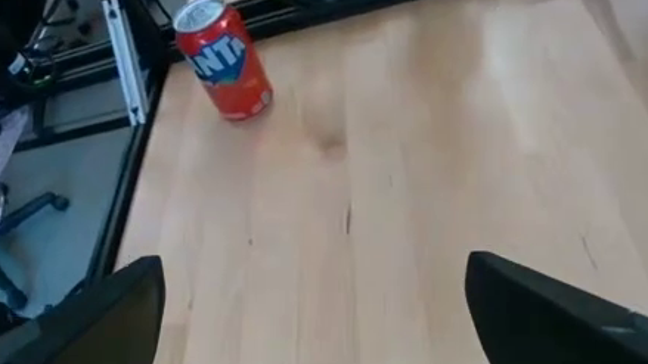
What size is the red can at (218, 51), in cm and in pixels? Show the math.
Actual size ≈ 12.2 cm
Opposite edges: (193, 1), (250, 115)
Size in the image = sqrt((250 - 193)^2 + (115 - 1)^2) = 127 px
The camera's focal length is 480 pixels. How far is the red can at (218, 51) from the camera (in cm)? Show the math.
Depth = focal length * actual size / size in the image = 480 * 12.2 / 127 = 46.1 cm
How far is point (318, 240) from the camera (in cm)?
40.4
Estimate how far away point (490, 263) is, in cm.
9.9
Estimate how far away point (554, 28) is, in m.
0.453
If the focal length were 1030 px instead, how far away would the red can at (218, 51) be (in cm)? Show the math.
Depth = focal length * actual size / size in the image = 1030 * 12.2 / 127 = 98.9 cm
